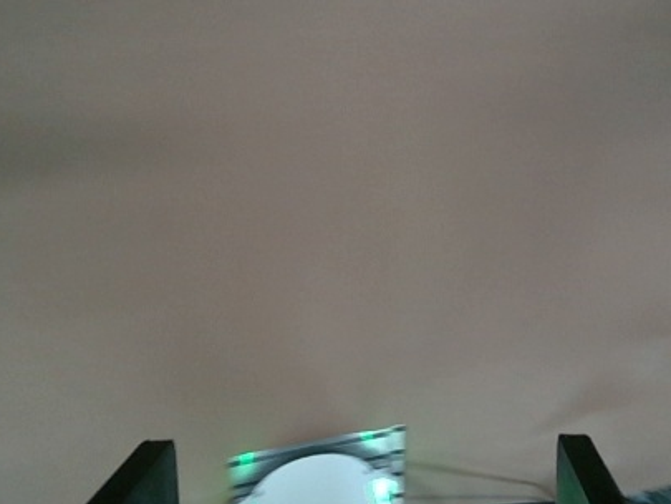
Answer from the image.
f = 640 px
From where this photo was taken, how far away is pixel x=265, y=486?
The camera is separated from pixel x=265, y=486 by 74.3 centimeters.
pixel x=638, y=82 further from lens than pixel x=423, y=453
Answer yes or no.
no
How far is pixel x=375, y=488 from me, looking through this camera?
The distance between the lens and pixel x=375, y=488 is 76.7 centimeters.
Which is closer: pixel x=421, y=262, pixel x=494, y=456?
Checking pixel x=421, y=262 against pixel x=494, y=456, the one with less depth is pixel x=421, y=262.
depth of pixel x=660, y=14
The range from the camera to pixel x=660, y=14 is 52.6 centimeters.
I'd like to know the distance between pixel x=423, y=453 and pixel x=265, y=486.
The direct distance between pixel x=423, y=453 and pixel x=265, y=486 works out to 18.8 centimeters.
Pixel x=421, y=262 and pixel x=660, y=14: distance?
Pixel x=421, y=262 and pixel x=660, y=14 sit about 31.7 centimeters from each other.
